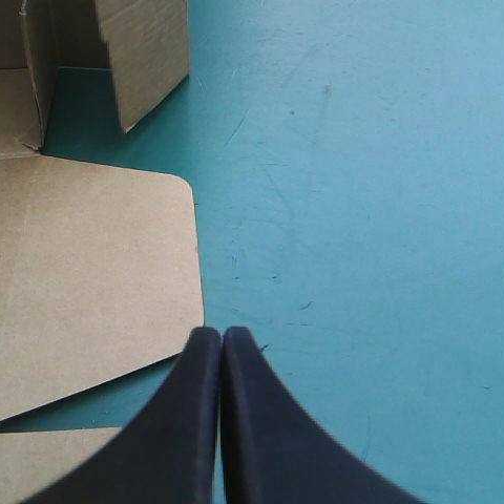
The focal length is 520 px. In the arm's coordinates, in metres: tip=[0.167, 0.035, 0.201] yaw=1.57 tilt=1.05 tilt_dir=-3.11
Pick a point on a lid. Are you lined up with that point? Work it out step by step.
Lid: at (38, 285)
Spot straight below the gripper: (225, 492)
Offset right in the picture ≈ -0.100 m
Offset up in the picture ≈ 0.098 m
Picture right, in the arm's axes = (cos(yaw), sin(yaw)) = (cos(1.57), sin(1.57)) = (0.001, 1.000)
Picture up, in the arm's axes = (-sin(yaw), cos(yaw)) = (-1.000, 0.001)
Move = offset right * picture right + offset up * picture up = -0.100 * (0.001, 1.000) + 0.098 * (-1.000, 0.001) = (-0.098, -0.100) m
New position = tip + move = (0.167, 0.035) + (-0.098, -0.100) = (0.069, -0.065) m
Length of the move = sqrt((-0.098)^2 + (-0.100)^2) = 0.140 m
Lined up (within 0.02 m)? 0.140 >= 0.02, so no
